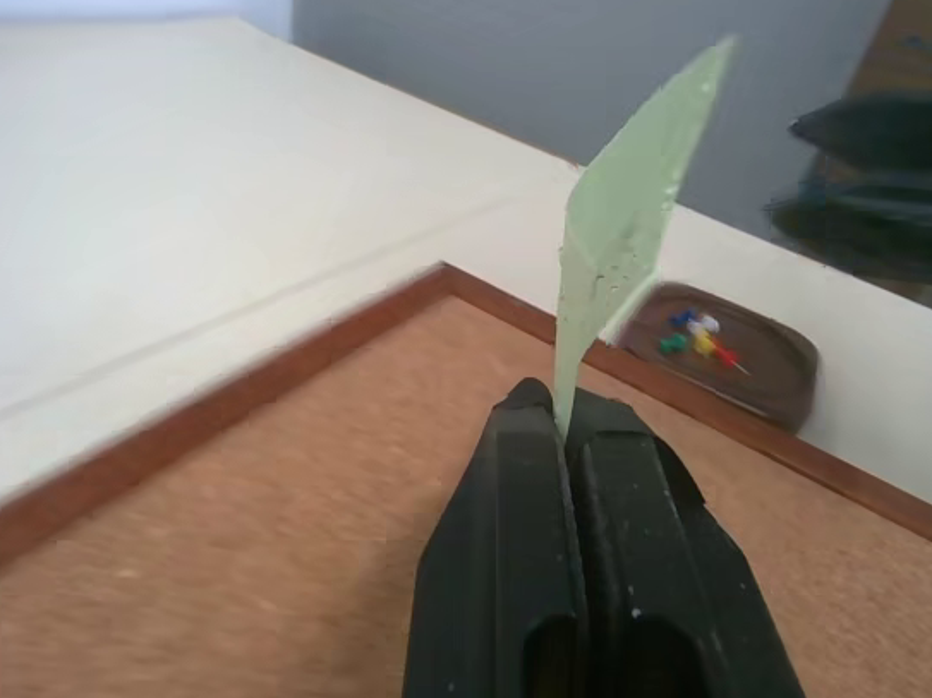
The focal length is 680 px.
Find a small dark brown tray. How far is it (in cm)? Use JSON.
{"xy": [780, 357], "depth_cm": 32.2}
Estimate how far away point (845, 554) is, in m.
0.218
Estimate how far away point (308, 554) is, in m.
0.175
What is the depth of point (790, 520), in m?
0.226
